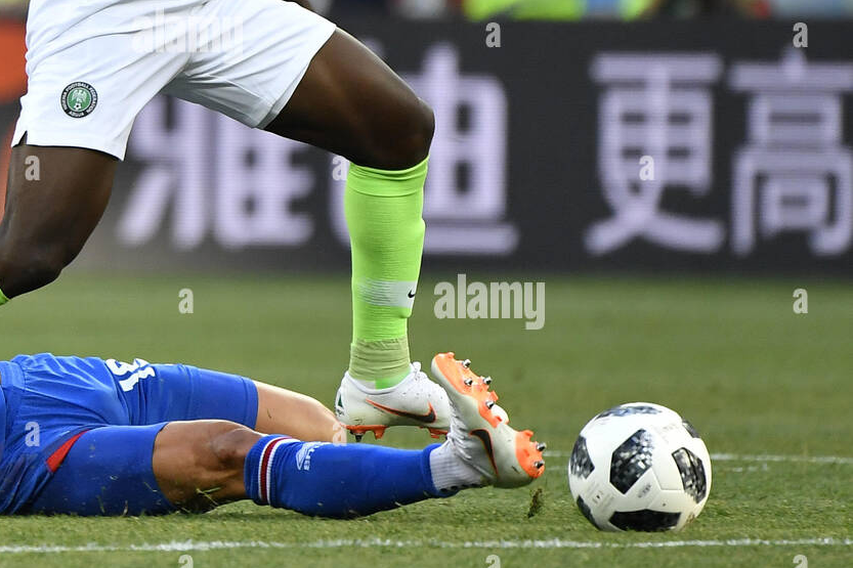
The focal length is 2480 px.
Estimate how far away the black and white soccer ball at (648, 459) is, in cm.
505.1
